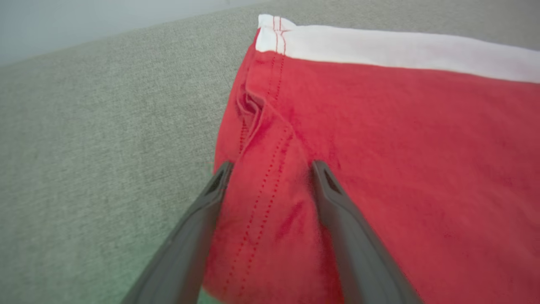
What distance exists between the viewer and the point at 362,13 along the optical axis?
18.7 centimetres

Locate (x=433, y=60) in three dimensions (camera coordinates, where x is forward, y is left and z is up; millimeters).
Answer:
(146, -122, 75)

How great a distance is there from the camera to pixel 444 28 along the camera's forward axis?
17.8 cm

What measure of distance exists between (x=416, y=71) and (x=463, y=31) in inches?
3.94

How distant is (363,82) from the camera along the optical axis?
0.137 metres

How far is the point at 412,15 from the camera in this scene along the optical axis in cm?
18.6

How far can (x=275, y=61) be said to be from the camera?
0.453ft

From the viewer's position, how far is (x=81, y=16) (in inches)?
9.86

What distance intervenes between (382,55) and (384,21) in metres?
0.067

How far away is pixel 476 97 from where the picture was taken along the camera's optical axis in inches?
5.12

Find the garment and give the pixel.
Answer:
(422,148)

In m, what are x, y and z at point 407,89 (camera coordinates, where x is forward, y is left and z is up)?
(0.134, -0.092, 0.048)

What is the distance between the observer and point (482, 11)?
0.201 meters

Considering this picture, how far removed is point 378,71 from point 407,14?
106mm
